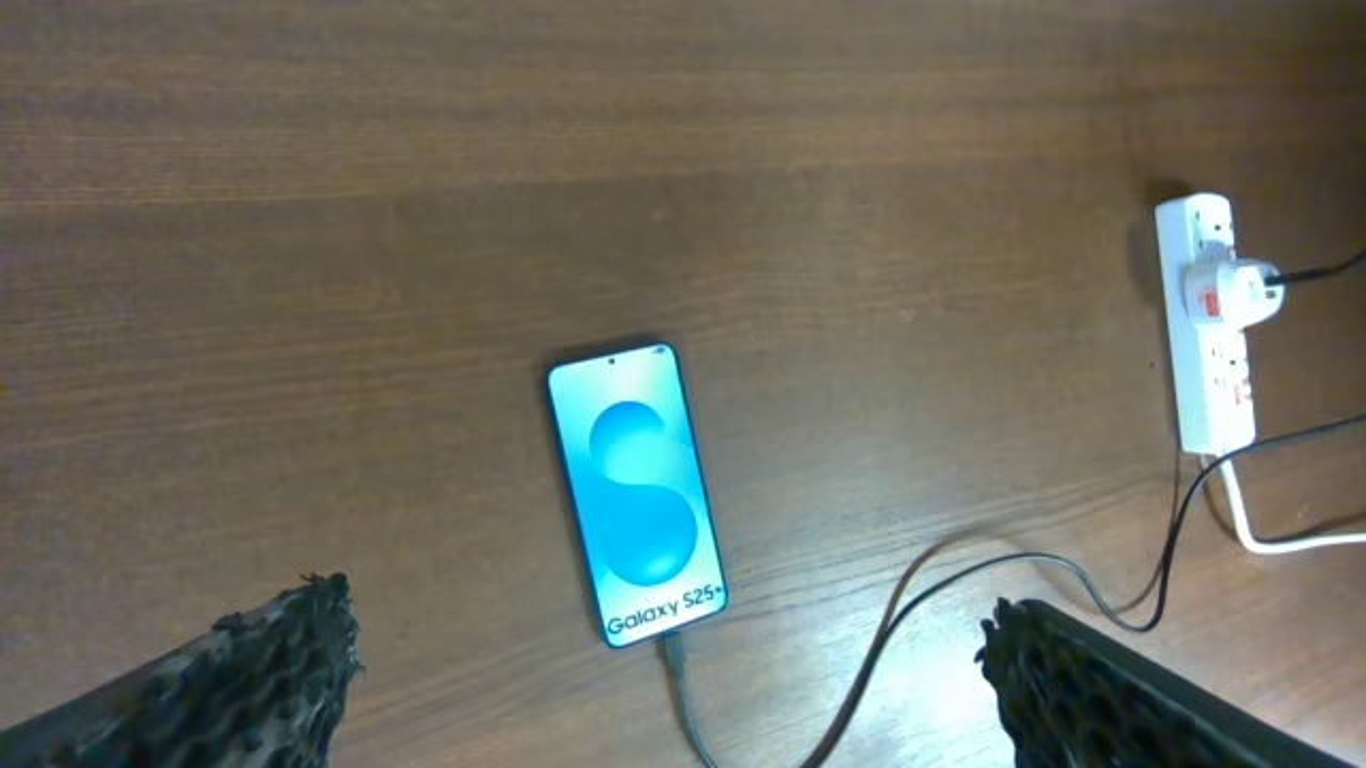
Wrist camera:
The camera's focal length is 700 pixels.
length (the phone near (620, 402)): 15.6 cm
